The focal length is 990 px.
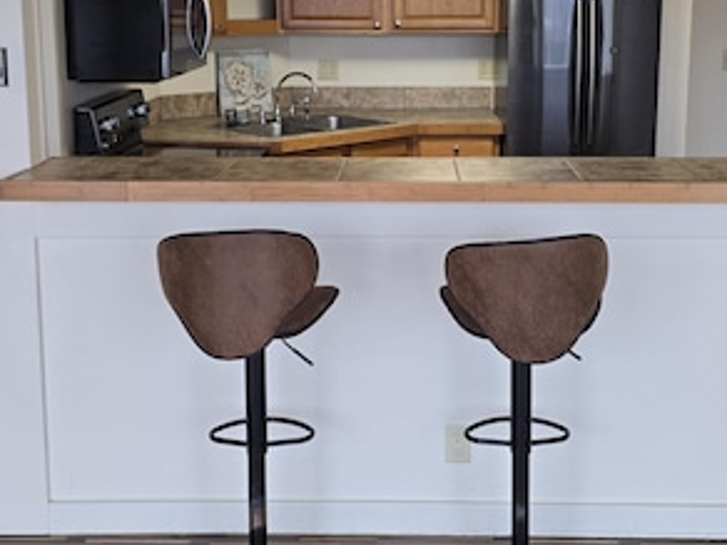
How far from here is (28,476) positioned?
9.91 ft

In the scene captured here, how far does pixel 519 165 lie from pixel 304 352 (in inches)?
32.8

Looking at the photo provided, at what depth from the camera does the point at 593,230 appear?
2.74 meters

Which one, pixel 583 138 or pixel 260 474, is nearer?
pixel 260 474

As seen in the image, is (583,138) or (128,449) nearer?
(128,449)

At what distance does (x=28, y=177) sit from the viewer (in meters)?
2.78

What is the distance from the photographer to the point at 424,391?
9.59ft

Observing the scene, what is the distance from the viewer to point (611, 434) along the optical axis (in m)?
2.92

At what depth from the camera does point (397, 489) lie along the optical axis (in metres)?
2.99

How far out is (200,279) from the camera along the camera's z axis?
241 centimetres

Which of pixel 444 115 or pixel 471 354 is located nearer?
pixel 471 354

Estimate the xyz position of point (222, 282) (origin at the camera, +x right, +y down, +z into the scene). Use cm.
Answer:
(-34, 2, 241)

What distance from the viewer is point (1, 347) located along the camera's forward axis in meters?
2.94

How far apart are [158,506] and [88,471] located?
228 mm

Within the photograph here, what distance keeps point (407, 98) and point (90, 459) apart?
333 cm

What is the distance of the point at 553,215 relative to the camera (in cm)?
274

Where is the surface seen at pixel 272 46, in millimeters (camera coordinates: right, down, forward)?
(-521, -1303, 5608)

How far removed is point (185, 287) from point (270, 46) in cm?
345

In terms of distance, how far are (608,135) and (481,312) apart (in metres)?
2.93

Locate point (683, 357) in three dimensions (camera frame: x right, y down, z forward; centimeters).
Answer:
(92, 24, 285)

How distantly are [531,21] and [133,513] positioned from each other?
123 inches
